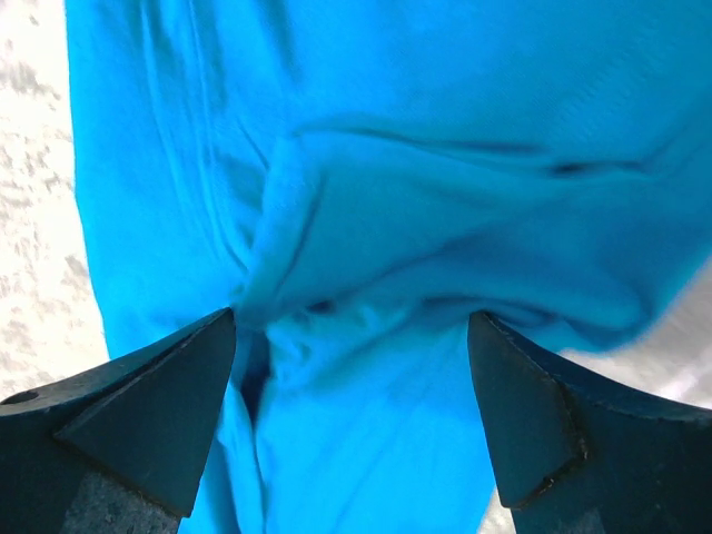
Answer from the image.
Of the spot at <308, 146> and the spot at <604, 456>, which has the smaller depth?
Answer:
Closer: the spot at <604, 456>
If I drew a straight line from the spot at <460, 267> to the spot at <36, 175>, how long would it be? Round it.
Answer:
My estimate is 18 cm.
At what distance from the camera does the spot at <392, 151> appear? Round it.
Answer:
Looks like 13 cm.
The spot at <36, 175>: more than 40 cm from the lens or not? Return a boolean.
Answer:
False
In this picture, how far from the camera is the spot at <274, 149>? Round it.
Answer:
Estimated at 14 cm.
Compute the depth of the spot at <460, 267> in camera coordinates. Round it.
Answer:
Roughly 15 cm from the viewpoint.
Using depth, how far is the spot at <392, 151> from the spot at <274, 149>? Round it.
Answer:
Around 4 cm.
